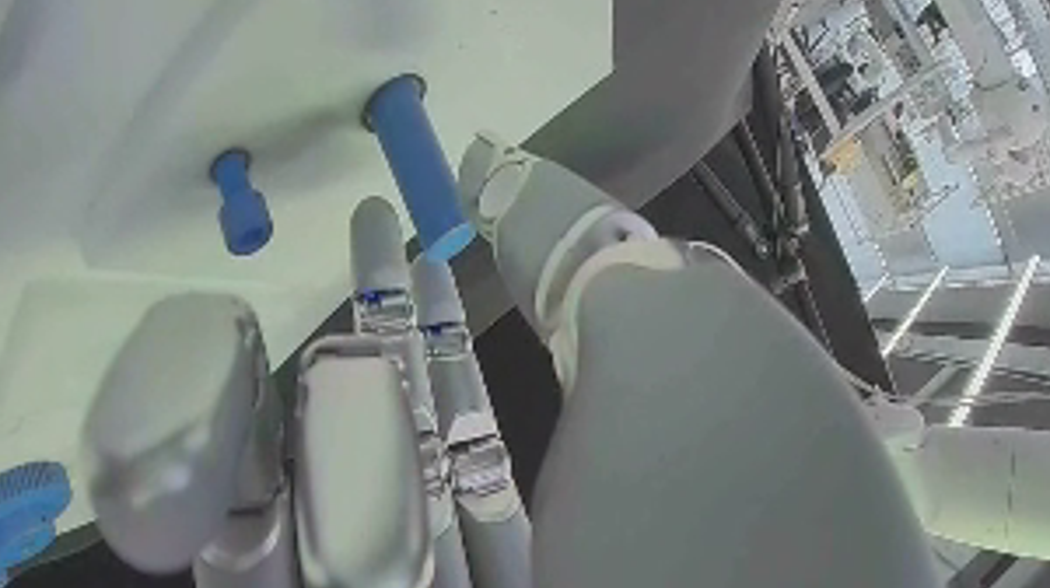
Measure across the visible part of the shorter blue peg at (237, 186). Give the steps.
Actual size: about 2.5 cm
Edge pixels: (228, 149), (254, 254)
Size in the image = sqrt((254 - 228)^2 + (254 - 149)^2) = 108 px
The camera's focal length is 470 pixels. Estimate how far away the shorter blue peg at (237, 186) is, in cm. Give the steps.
Distance = focal length * actual size / size in the image = 470 * 2.5 / 108 = 10.9 cm
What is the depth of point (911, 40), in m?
2.383
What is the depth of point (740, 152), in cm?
68.0
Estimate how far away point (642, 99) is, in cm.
29.1
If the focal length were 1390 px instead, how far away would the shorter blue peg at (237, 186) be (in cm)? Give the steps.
Distance = focal length * actual size / size in the image = 1390 * 2.5 / 108 = 32.2 cm
